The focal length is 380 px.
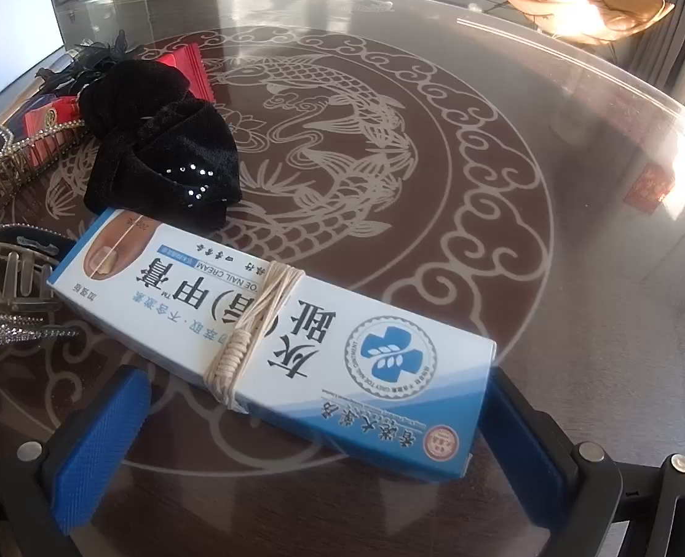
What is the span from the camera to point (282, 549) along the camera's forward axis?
8.8 cm

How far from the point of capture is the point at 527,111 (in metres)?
0.23

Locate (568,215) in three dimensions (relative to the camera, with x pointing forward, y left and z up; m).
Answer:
(0.170, -0.119, 0.031)

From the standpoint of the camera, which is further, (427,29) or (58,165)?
(427,29)

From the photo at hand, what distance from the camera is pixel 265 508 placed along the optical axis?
0.10 meters

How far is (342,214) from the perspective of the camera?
157 millimetres

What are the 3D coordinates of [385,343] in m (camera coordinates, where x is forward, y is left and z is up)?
(0.103, -0.012, -0.018)

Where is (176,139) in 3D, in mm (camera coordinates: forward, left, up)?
(127, 63, 53)

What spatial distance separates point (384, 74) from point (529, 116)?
4.17 inches

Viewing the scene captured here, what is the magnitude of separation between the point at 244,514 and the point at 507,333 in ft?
0.36

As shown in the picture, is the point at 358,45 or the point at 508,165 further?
the point at 358,45

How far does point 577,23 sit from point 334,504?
1.82 m

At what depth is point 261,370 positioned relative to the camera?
9.6 centimetres

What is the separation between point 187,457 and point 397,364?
0.228 ft

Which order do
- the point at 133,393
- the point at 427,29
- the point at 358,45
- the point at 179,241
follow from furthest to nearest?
the point at 427,29 → the point at 358,45 → the point at 179,241 → the point at 133,393

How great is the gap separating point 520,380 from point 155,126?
0.546 ft

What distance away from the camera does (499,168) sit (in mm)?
184

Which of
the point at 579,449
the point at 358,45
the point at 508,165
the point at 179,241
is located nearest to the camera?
the point at 579,449

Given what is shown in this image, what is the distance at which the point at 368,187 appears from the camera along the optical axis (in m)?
0.17

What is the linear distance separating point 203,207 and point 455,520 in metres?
0.14

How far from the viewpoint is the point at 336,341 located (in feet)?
0.34

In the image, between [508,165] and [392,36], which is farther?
[392,36]

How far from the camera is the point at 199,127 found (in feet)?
0.44
